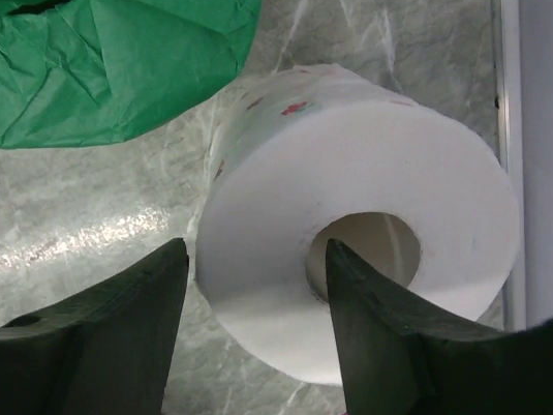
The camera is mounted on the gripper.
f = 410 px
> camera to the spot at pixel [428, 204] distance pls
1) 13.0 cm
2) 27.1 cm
1)
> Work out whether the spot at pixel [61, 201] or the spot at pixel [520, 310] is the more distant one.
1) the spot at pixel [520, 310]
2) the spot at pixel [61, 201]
1)
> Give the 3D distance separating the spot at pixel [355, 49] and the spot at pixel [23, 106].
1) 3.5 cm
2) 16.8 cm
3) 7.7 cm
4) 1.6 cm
2)
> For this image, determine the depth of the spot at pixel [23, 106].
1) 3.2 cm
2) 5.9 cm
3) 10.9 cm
3)
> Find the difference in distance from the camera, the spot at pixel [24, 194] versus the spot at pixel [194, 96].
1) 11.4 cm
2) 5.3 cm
1)
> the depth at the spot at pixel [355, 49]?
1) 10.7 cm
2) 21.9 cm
2)
